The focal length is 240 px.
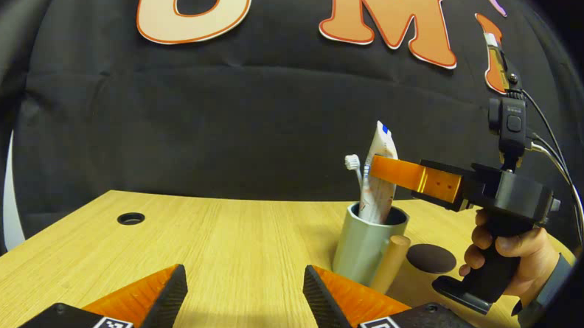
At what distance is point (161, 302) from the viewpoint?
0.272ft

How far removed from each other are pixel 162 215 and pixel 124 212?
0.296 feet

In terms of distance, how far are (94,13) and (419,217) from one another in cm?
97.0

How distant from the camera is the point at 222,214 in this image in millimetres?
448

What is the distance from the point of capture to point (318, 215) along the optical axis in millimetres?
485

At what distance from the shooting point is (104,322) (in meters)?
0.049

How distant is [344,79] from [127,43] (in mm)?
500

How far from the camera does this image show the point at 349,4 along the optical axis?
405mm

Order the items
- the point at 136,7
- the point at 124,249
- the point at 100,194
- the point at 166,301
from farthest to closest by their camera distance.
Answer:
the point at 100,194
the point at 136,7
the point at 124,249
the point at 166,301

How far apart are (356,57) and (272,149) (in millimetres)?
298

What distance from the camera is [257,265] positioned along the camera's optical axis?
0.300 m

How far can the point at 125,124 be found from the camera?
17.31 inches

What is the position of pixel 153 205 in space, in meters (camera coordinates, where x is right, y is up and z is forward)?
(-0.301, -0.104, 0.445)

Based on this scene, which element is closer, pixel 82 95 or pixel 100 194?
pixel 82 95

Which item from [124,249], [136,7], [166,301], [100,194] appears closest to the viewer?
[166,301]

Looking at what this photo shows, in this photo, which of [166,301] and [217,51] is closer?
[166,301]

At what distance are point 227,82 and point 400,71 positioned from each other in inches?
15.35

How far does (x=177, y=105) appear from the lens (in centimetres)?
44.5

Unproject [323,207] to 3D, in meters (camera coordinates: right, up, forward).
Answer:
(0.074, -0.111, 0.528)

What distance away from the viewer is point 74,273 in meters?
0.180

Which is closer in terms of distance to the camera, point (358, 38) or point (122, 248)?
point (122, 248)

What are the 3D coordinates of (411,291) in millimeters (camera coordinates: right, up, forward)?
(175, -187, 246)

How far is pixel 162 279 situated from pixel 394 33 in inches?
24.47
